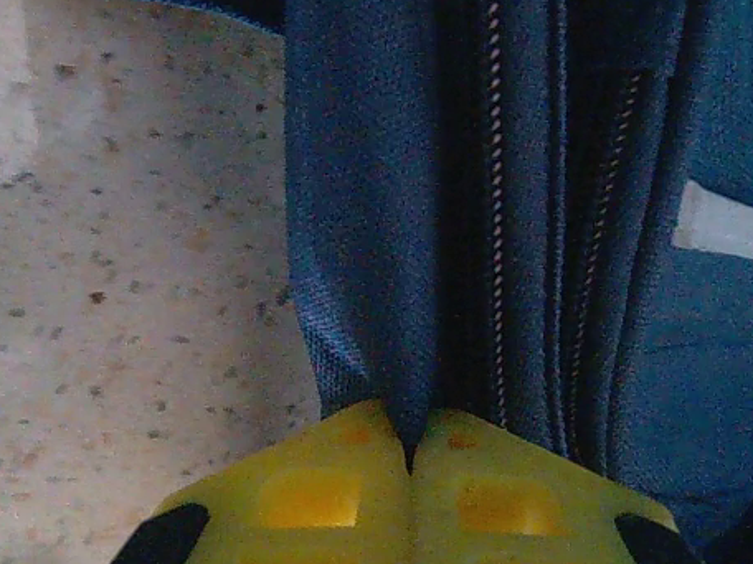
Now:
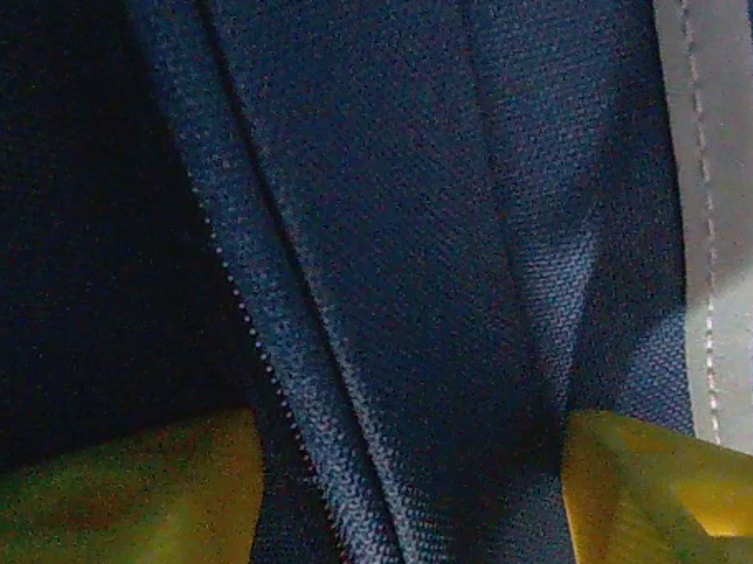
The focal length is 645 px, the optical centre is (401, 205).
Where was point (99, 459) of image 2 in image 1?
on the gripper
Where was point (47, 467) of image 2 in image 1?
on the gripper
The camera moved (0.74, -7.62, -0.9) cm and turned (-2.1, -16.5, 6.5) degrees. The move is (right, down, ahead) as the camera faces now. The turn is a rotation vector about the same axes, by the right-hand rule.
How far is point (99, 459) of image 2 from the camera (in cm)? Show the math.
Same point in image 1: it moves with the camera, so can't triangulate
Depth by eye ≈ 7.2 cm
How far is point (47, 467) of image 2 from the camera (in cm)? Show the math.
Same point in image 1: it moves with the camera, so can't triangulate
Depth by eye ≈ 7.0 cm
